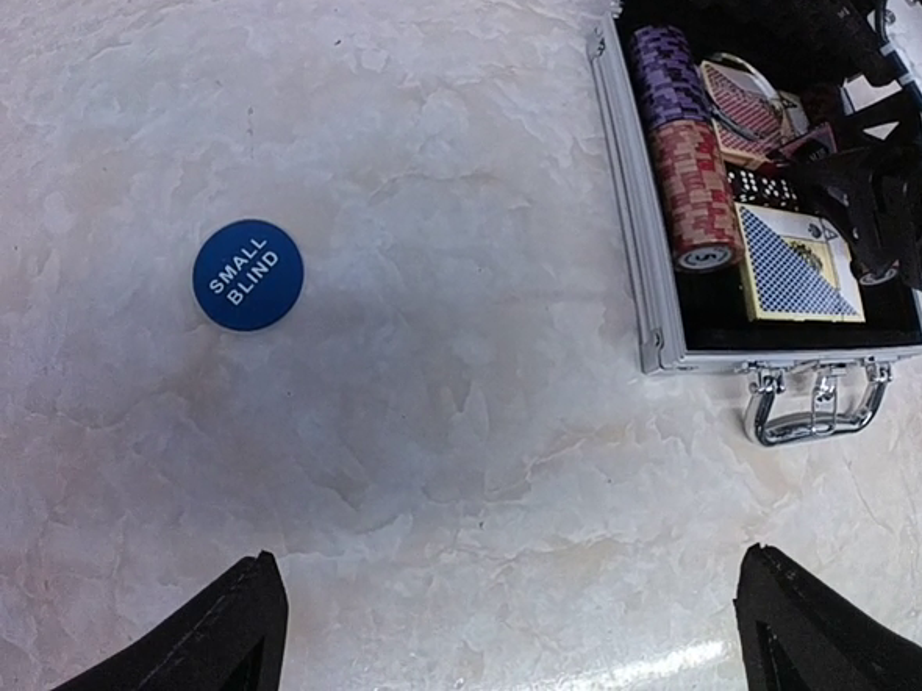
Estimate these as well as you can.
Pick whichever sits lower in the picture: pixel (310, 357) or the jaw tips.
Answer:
the jaw tips
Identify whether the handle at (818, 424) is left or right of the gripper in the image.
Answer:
right
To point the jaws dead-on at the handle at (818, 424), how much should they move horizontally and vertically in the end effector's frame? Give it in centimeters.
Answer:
17 centimeters right and 8 centimeters down
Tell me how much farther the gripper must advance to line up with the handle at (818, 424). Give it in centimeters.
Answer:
14 centimeters
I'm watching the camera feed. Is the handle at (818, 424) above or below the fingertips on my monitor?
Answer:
above
